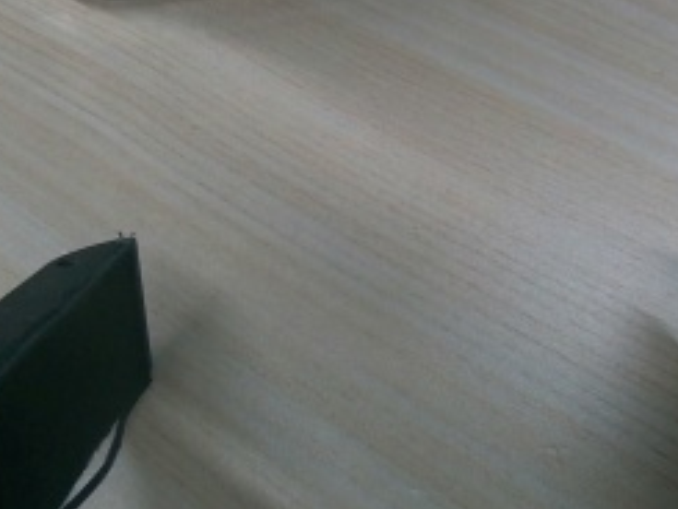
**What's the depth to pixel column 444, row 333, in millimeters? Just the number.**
101

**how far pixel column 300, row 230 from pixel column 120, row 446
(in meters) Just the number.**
0.045

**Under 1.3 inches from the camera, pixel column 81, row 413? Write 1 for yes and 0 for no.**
0

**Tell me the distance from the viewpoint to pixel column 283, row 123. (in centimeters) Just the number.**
11.9

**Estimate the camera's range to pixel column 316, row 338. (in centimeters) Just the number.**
10.1

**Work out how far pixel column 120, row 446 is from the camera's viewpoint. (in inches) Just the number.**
3.8

